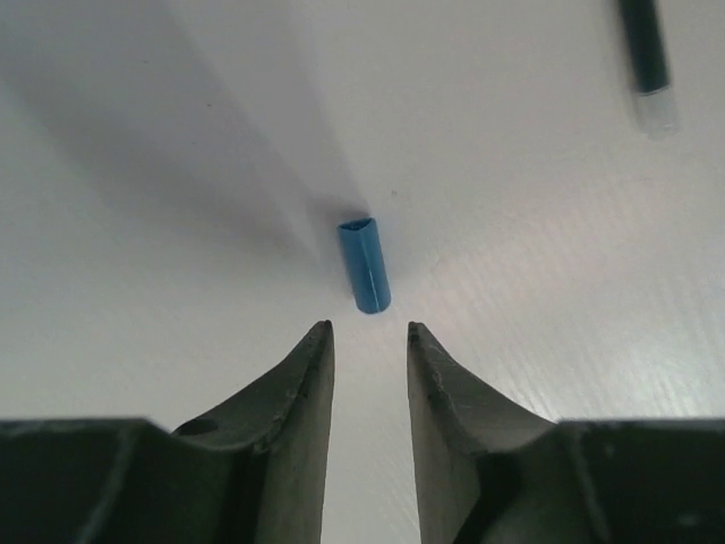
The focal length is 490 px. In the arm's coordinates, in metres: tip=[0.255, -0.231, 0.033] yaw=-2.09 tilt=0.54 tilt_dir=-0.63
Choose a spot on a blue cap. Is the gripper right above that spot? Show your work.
Blue cap: pixel (357, 231)
Where the gripper would land: (367, 307)
Gap right in the picture ≈ -0.003 m
Gap up in the picture ≈ 0.027 m
Picture right, in the arm's axes = (cos(yaw), sin(yaw)) = (cos(-2.09), sin(-2.09)) = (-0.496, -0.868)
Picture up, in the arm's axes = (-sin(yaw), cos(yaw)) = (0.868, -0.496)
Move = gap right × picture right + gap up × picture up = -0.003 × (-0.496, -0.868) + 0.027 × (0.868, -0.496) = (0.025, -0.011) m
New position = tip + move = (0.255, -0.231) + (0.025, -0.011) = (0.280, -0.242) m
Length of the move = √(0.025² + (-0.011)²) = 0.027 m
Lined up (within 0.02 m)? 0.027 ≥ 0.02, so no
